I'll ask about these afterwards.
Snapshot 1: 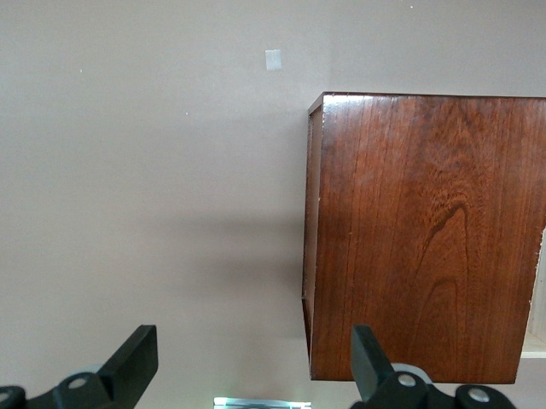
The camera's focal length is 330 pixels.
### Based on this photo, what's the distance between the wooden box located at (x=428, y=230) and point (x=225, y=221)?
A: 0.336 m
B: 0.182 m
A: 0.336 m

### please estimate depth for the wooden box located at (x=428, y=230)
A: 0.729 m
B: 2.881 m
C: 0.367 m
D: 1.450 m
C: 0.367 m

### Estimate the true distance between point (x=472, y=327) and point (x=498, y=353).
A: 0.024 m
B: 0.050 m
B: 0.050 m

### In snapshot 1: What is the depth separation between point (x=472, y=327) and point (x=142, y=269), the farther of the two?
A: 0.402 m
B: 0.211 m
B: 0.211 m

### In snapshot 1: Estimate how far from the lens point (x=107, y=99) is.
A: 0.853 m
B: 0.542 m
B: 0.542 m

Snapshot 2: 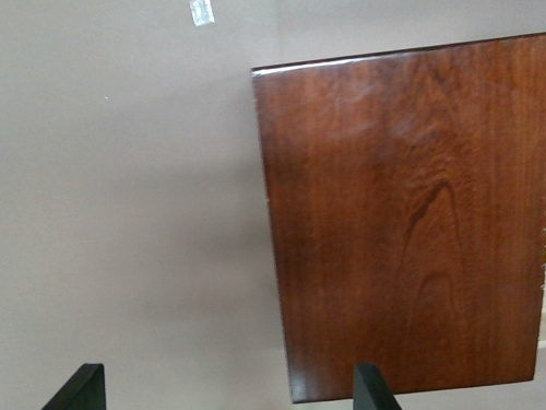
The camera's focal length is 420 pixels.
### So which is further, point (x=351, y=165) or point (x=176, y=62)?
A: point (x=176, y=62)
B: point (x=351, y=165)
A: point (x=176, y=62)

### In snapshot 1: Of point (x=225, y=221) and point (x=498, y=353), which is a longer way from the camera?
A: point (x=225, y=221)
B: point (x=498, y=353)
A: point (x=225, y=221)

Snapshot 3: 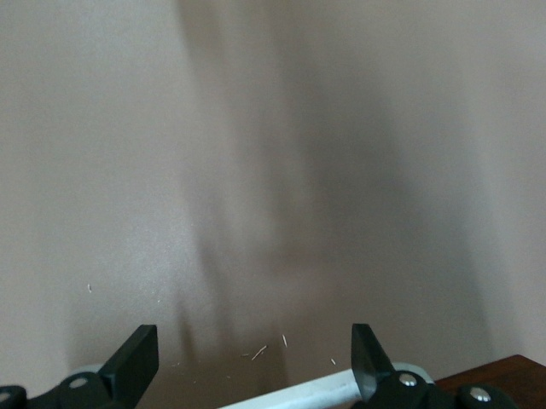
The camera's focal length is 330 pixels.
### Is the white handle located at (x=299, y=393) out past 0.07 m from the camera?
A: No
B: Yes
B: Yes

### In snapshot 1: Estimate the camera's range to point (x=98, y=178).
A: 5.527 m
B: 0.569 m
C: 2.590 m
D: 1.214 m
B: 0.569 m

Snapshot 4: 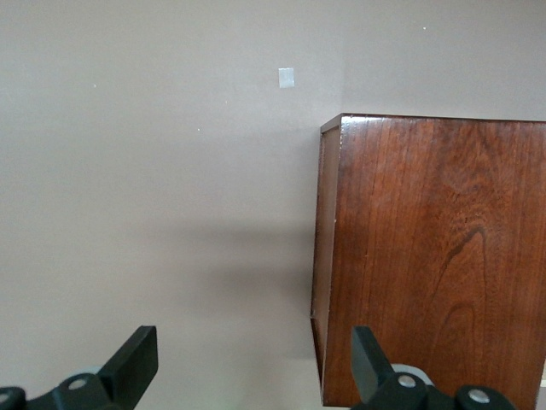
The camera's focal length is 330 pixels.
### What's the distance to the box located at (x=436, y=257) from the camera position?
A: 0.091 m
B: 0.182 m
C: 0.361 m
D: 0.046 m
C: 0.361 m

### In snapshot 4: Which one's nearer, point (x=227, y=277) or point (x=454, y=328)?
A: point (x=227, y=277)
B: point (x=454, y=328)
B: point (x=454, y=328)

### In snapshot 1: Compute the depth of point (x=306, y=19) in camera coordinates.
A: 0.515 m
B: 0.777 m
A: 0.515 m

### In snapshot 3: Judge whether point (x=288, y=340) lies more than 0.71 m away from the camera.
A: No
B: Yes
A: No

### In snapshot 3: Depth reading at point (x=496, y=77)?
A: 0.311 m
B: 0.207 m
A: 0.311 m

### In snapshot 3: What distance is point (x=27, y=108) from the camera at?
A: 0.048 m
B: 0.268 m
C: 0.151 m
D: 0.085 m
B: 0.268 m

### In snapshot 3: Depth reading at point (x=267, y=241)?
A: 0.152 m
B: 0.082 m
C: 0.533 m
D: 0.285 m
D: 0.285 m

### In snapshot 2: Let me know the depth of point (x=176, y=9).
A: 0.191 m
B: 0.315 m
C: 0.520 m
C: 0.520 m

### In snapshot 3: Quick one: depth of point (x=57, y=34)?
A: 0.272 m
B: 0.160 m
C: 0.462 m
A: 0.272 m

